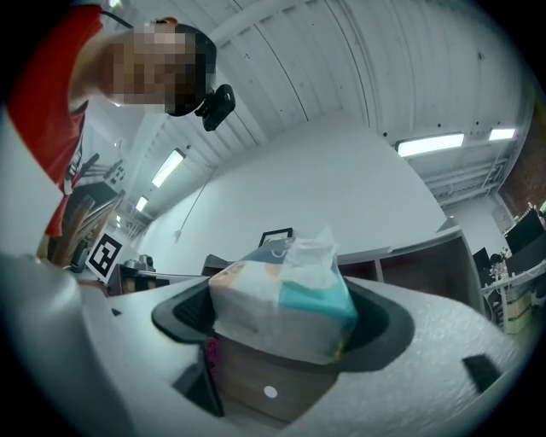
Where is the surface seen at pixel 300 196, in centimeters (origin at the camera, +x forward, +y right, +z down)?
(66.4, 14.0, -10.0)

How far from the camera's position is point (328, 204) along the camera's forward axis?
1.803 ft

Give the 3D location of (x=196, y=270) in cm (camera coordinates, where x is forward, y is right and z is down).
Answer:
(74.8, -51.8, 37.0)

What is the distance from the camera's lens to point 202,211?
4.097 ft

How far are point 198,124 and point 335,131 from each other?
1763 mm

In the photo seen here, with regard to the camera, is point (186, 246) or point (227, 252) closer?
point (227, 252)

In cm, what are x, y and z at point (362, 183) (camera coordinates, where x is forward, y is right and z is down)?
(51.5, 40.3, -14.5)

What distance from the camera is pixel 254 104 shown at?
1.217 m

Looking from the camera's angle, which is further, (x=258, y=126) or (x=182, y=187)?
(x=182, y=187)

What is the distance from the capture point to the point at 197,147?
68.23 inches

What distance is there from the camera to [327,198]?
573mm

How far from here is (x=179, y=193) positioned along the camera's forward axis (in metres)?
2.630

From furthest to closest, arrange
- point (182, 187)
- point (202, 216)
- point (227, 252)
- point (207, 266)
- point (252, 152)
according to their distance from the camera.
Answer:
point (182, 187) > point (252, 152) > point (202, 216) > point (227, 252) > point (207, 266)

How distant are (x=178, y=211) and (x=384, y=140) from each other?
2.596 meters

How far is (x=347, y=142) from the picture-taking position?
728 millimetres

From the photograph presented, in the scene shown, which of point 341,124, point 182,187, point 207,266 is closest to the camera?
point 207,266

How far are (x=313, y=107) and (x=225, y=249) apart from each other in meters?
1.680

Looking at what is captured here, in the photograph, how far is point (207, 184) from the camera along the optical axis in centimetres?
170.5

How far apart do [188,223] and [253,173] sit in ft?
3.051

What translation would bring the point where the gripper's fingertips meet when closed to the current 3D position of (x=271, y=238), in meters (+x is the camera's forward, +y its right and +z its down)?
(0.469, -0.004, 0.050)

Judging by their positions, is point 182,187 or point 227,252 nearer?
point 227,252

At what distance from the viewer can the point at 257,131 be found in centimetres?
132.6

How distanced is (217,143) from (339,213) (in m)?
1.947

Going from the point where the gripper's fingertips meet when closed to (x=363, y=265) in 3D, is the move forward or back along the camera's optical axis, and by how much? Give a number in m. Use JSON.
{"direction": "forward", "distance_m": 0.162}

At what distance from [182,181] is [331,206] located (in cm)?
289.2

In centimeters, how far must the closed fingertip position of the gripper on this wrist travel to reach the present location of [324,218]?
47.3

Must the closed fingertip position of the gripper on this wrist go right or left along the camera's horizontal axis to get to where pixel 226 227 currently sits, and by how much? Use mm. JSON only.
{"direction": "left", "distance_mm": 318}
